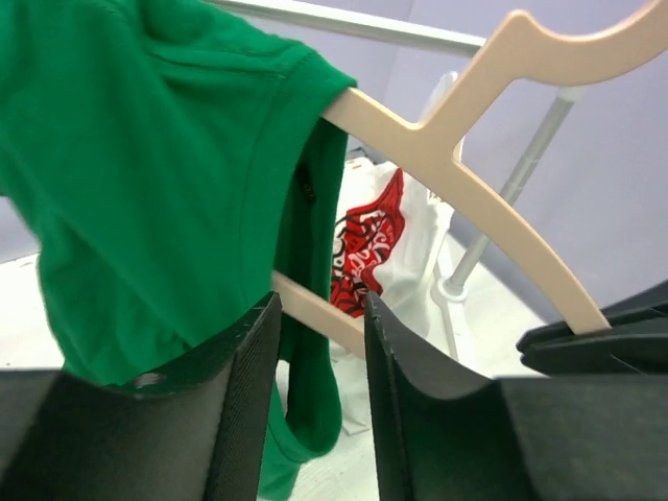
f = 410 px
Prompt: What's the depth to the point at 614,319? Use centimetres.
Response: Roughly 19.9 centimetres from the viewpoint.

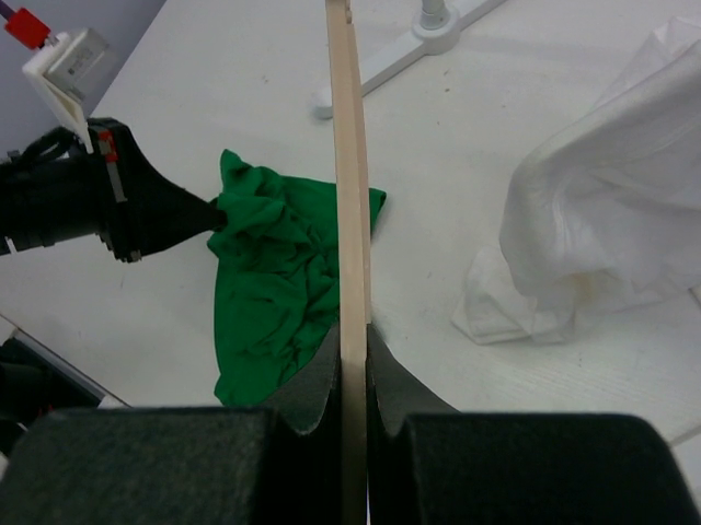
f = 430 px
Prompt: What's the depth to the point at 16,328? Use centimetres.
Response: Roughly 58.8 centimetres from the viewpoint.

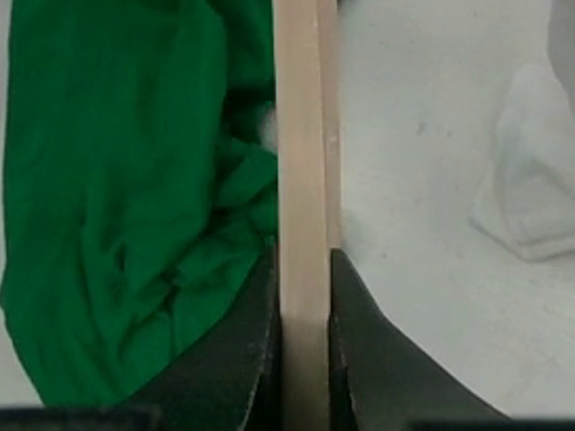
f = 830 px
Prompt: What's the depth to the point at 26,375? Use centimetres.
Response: Roughly 43.9 centimetres from the viewpoint.

